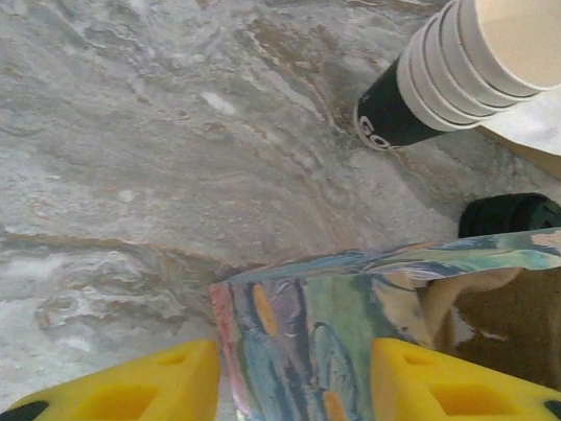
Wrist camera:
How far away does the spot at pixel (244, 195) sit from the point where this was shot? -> 36.1 cm.
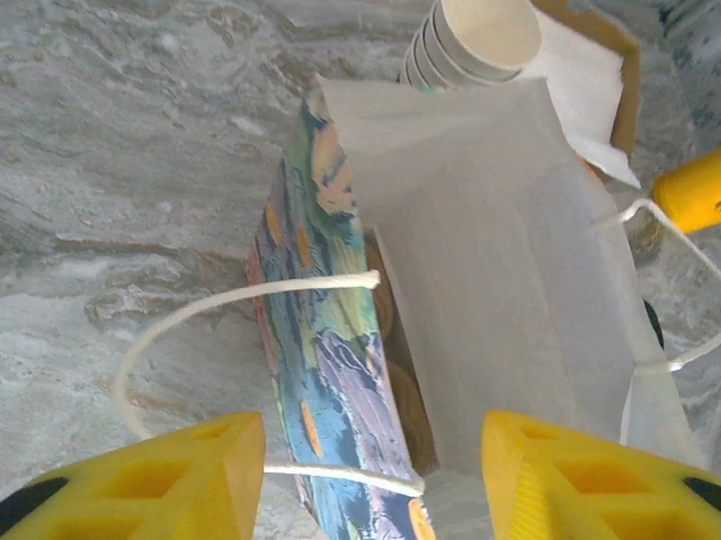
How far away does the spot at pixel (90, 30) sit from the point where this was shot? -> 40.6 cm.
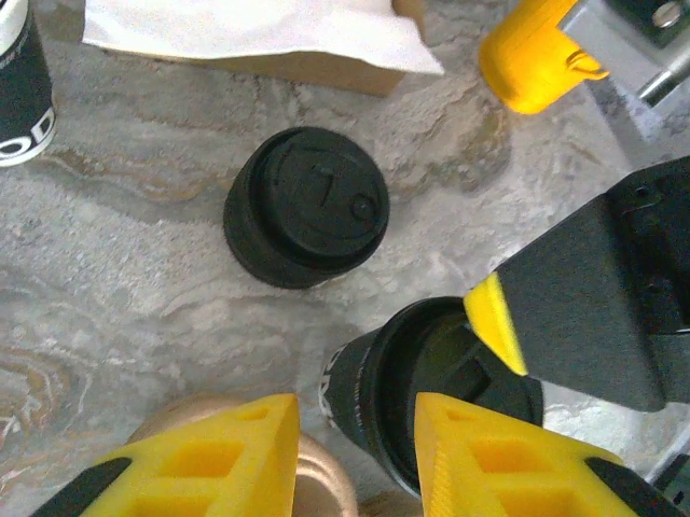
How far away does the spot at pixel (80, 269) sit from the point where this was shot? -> 23.7 cm.
